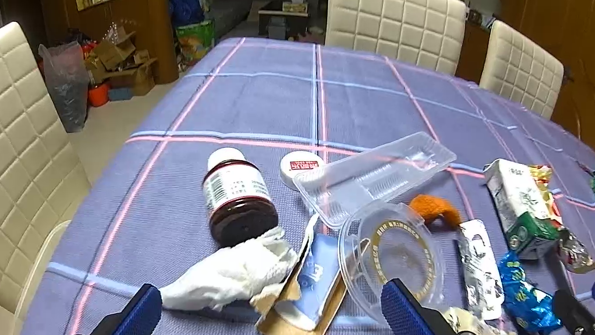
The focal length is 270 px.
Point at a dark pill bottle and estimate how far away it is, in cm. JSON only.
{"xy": [240, 207], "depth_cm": 15.5}
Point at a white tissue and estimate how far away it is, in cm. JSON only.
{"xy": [250, 268], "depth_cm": 13.2}
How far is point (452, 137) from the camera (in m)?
0.292
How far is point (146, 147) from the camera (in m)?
0.253
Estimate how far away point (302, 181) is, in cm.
21.2
